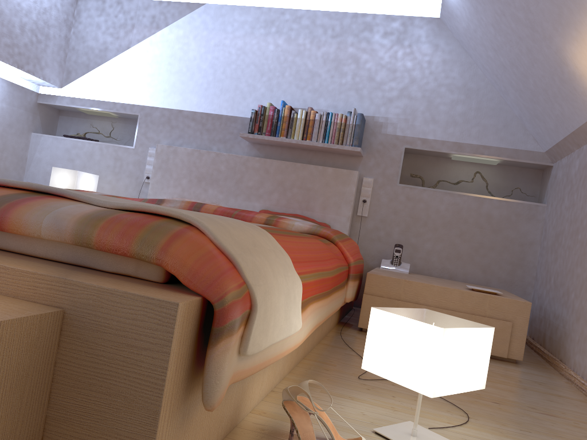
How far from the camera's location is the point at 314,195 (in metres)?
3.78

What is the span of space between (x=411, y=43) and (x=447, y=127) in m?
0.69

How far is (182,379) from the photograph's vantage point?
889mm

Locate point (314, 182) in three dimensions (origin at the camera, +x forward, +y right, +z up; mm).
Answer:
(3781, 160, 279)

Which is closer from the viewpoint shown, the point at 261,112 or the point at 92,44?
the point at 261,112

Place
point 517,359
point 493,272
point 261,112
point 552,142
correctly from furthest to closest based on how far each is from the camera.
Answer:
point 261,112 → point 493,272 → point 552,142 → point 517,359

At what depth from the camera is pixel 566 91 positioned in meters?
2.65

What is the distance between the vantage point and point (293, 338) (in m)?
1.40

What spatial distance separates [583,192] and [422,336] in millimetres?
2012

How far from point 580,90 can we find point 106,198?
2351 mm

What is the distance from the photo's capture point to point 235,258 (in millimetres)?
1012

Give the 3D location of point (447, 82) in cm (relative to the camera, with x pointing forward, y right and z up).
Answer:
(370, 112, 100)

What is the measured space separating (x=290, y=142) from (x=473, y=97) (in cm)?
135

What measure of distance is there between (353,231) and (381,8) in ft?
5.57

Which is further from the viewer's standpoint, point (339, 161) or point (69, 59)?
point (69, 59)

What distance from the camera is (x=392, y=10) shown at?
382cm

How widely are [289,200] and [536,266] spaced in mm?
1792

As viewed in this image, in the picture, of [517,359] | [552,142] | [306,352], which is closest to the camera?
[306,352]

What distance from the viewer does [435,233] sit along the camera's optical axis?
3.66m

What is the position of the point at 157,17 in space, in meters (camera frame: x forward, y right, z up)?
(4.27, -1.14, 1.70)

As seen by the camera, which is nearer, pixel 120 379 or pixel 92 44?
pixel 120 379

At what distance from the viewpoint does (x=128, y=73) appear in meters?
4.31

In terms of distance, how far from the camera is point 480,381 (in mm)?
1355
